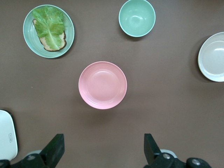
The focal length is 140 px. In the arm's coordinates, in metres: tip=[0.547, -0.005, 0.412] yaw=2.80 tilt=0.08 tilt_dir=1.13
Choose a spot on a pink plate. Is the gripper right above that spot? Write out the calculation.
Pink plate: at (102, 85)
Going straight down, the gripper lands at: (111, 84)
Error right in the image ≈ -0.037 m
Error up in the image ≈ -0.005 m
Image right, in the arm's axes = (cos(yaw), sin(yaw)) = (cos(2.80), sin(2.80)) = (-0.942, 0.335)
Image up, in the arm's axes = (-sin(yaw), cos(yaw)) = (-0.335, -0.942)
Move = error right · image right + error up · image up = -0.037 · (-0.942, 0.335) + (-0.005) · (-0.335, -0.942) = (0.037, -0.008) m
New position = tip + move = (0.547, -0.005) + (0.037, -0.008) = (0.584, -0.013) m
Distance to move = √(0.037² + (-0.008)²) = 0.038 m
Lined up (within 0.02 m)? 0.038 ≥ 0.02, so no
